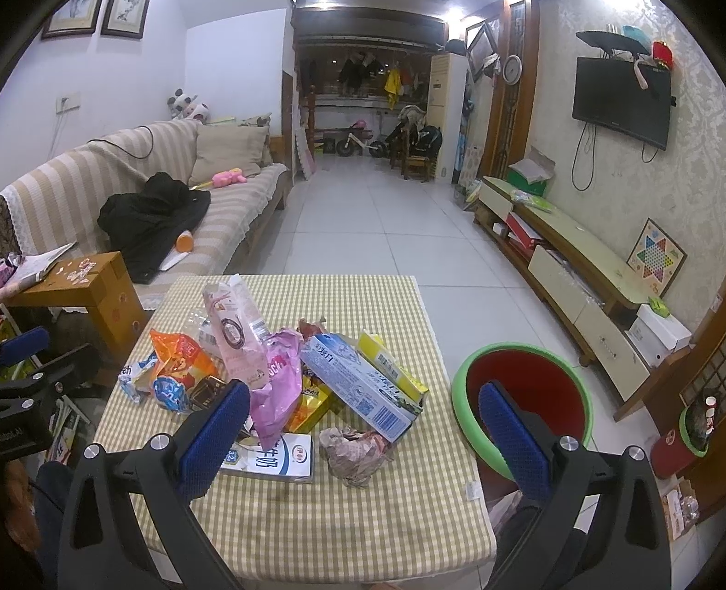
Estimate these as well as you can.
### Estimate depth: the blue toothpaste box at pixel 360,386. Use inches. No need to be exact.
About 11 inches from the camera.

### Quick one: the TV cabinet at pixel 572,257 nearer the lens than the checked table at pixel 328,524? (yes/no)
no

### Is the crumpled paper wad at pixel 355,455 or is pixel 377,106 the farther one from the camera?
I think pixel 377,106.

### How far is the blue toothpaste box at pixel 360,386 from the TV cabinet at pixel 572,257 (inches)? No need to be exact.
Approximately 52 inches.

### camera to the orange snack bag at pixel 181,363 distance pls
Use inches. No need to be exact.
About 11 inches from the camera.

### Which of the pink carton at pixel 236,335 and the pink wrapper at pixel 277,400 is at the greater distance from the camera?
The pink carton is more distant.

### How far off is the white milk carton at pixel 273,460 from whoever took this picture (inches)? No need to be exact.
Approximately 10 inches.

